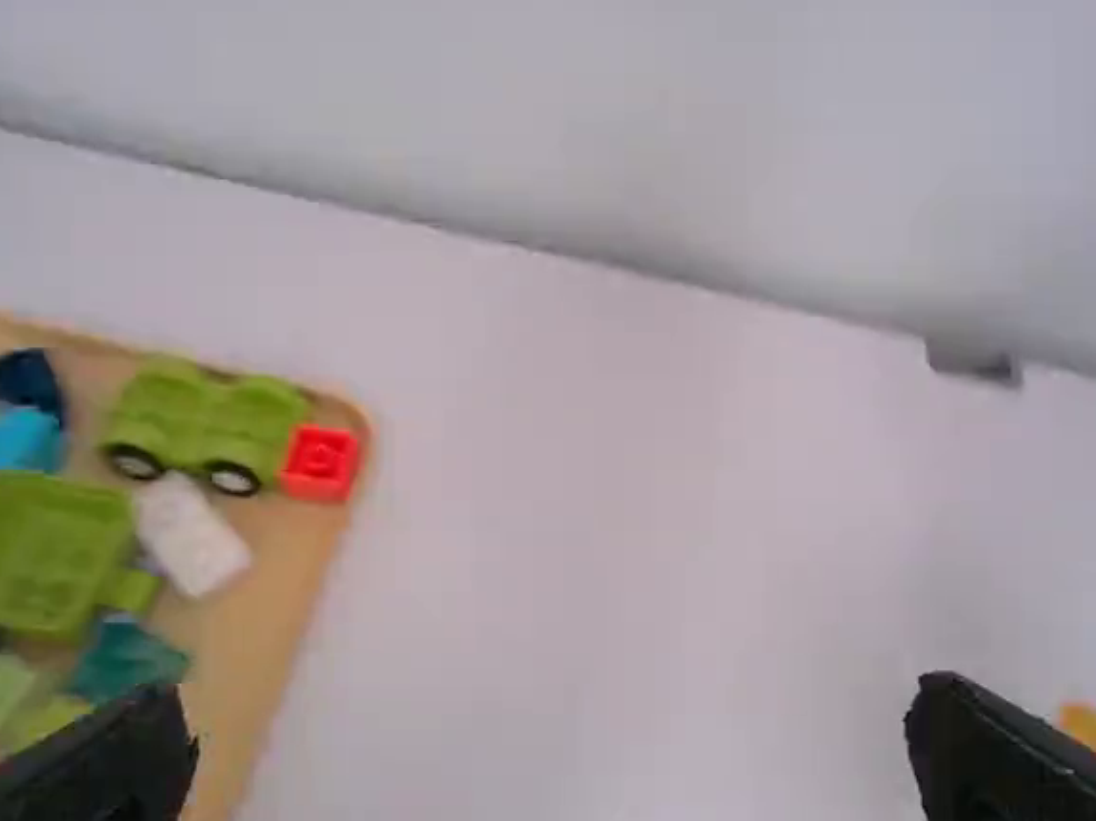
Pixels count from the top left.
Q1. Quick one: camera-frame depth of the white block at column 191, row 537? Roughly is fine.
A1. 351 millimeters

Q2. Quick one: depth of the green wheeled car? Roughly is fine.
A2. 375 millimeters

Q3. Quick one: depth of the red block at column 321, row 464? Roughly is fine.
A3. 373 millimeters

